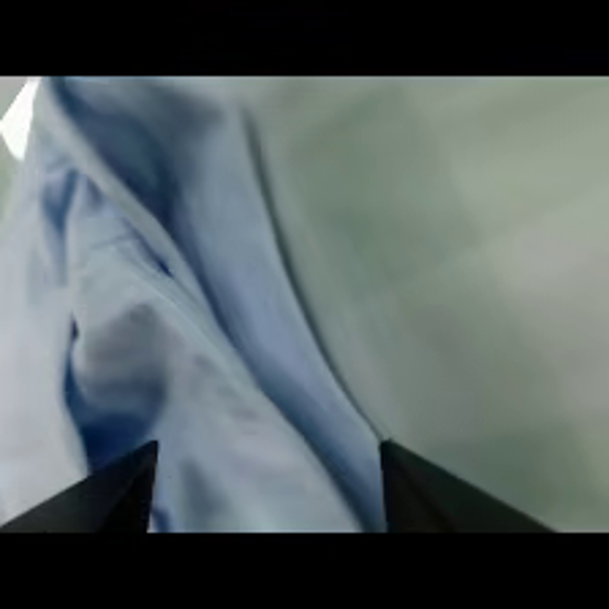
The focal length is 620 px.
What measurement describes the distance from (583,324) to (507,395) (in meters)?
0.022

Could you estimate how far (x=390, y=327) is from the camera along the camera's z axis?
0.157 meters

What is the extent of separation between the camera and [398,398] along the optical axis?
15.9cm

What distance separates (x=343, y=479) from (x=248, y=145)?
9.7 centimetres

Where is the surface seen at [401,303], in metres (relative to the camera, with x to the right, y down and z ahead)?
(0.034, -0.009, 0.153)

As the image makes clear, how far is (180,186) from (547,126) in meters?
0.100

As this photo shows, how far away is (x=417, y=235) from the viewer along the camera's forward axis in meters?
0.151

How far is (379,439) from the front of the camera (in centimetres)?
17.1

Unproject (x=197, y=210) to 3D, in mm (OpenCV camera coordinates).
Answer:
(-20, -38, 184)

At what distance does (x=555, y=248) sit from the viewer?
132 mm

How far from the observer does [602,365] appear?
0.131m

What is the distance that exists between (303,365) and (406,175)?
59mm

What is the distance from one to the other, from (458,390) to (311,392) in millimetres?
43

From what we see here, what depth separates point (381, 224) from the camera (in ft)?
0.511

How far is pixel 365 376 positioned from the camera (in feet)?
0.538

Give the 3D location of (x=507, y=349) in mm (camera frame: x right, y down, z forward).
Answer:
(54, 2, 140)

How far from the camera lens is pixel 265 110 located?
0.555ft

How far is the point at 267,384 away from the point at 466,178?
77 millimetres
